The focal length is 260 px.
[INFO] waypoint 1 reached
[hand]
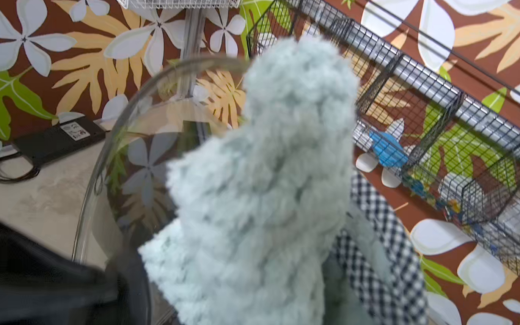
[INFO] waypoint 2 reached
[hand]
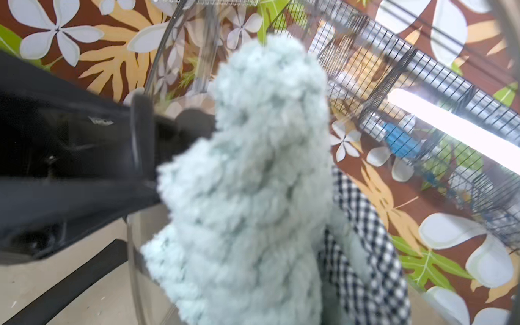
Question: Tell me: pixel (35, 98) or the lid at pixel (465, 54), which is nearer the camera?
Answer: Pixel (35, 98) and the lid at pixel (465, 54) differ in depth, and the closer of them is pixel (35, 98).

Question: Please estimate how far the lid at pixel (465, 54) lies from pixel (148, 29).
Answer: Pixel (148, 29) lies at a distance from the lid at pixel (465, 54) of about 0.677 m.

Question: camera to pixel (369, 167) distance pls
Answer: Looking through the camera, pixel (369, 167) is about 0.614 m away.

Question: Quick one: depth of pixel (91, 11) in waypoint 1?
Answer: The distance between the lens and pixel (91, 11) in waypoint 1 is 0.524 m.

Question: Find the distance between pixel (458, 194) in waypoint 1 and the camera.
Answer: The distance between the lens and pixel (458, 194) in waypoint 1 is 0.472 m.

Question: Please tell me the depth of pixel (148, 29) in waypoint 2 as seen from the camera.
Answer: Pixel (148, 29) in waypoint 2 is at a depth of 0.635 m.

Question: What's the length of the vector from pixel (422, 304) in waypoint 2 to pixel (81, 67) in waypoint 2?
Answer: The segment joining pixel (422, 304) in waypoint 2 and pixel (81, 67) in waypoint 2 has a length of 0.923 m.

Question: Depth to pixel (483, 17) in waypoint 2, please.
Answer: Pixel (483, 17) in waypoint 2 sits 0.390 m from the camera.

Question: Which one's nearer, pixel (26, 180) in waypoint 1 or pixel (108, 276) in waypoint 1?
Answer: Depth-wise, of pixel (26, 180) in waypoint 1 and pixel (108, 276) in waypoint 1, the nearer is pixel (108, 276) in waypoint 1.

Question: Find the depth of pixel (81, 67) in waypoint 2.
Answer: Measured from the camera, pixel (81, 67) in waypoint 2 is 0.578 m away.

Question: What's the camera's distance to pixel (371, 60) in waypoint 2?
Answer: In camera coordinates, pixel (371, 60) in waypoint 2 has a depth of 0.500 m.

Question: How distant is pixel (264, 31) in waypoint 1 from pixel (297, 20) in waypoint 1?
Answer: distance from pixel (297, 20) in waypoint 1 to pixel (264, 31) in waypoint 1 is roughly 0.096 m

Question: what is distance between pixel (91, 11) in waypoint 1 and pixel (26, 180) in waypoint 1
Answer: The Euclidean distance from pixel (91, 11) in waypoint 1 to pixel (26, 180) in waypoint 1 measures 0.327 m.

